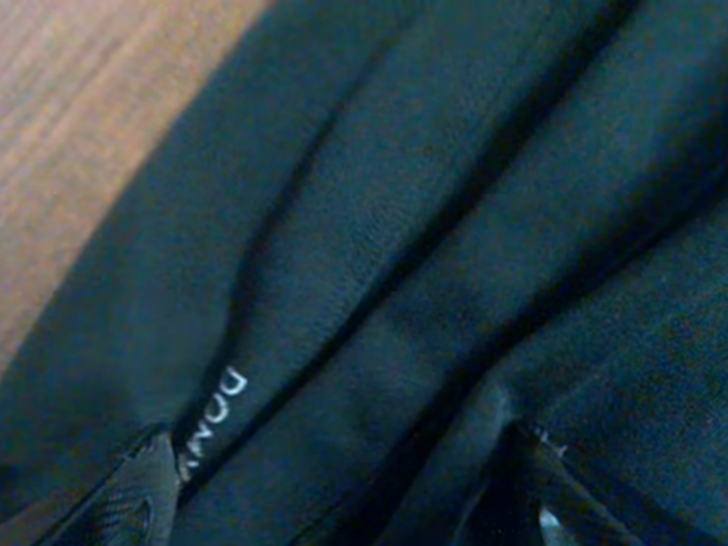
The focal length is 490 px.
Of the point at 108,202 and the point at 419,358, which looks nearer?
the point at 419,358

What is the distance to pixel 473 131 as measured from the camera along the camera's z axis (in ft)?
0.38

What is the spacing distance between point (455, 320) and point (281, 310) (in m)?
0.04

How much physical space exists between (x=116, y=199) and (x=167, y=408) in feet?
0.19

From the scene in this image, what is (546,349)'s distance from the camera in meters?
0.11

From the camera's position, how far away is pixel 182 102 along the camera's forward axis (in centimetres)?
13.1

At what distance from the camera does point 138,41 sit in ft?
0.44

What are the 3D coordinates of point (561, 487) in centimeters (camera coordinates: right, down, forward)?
(3.0, 3.3, 7.5)

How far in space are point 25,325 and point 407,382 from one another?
0.11 metres

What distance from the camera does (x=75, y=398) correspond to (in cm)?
12.6

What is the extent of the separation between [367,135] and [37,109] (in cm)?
9.9

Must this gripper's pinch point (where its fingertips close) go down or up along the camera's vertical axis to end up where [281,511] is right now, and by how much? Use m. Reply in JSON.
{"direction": "down", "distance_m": 0.022}

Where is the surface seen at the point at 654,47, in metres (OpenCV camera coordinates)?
(0.063, -0.049, 0.108)

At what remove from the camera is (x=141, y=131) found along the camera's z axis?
132mm

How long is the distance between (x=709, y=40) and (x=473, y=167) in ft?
0.18

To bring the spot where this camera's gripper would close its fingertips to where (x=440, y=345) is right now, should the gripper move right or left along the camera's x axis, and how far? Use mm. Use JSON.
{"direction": "right", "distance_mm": 21}

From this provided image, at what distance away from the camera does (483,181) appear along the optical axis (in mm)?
117

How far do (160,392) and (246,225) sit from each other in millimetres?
48

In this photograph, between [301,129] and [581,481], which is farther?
[301,129]

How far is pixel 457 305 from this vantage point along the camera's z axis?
4.35 inches

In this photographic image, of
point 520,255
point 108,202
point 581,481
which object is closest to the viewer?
point 581,481

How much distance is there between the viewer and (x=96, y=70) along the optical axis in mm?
136

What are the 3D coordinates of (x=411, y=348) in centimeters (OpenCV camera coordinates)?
(1.1, 1.7, 11.1)

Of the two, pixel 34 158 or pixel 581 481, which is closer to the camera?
pixel 581 481

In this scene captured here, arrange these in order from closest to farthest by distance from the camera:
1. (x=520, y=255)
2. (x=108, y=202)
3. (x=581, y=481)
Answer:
1. (x=581, y=481)
2. (x=520, y=255)
3. (x=108, y=202)

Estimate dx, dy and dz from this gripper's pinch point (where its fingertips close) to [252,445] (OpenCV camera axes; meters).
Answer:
(-0.022, 0.007, 0.020)

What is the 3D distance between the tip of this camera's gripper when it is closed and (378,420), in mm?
18
